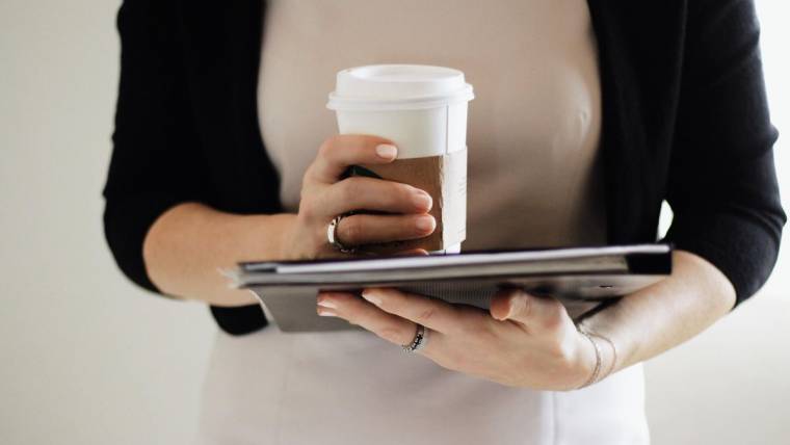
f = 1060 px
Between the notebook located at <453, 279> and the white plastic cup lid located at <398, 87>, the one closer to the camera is the notebook.
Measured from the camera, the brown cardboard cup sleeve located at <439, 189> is 696 mm away.
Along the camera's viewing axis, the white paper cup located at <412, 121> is 678 mm out.
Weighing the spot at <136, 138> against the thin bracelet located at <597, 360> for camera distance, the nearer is the thin bracelet located at <597, 360>.
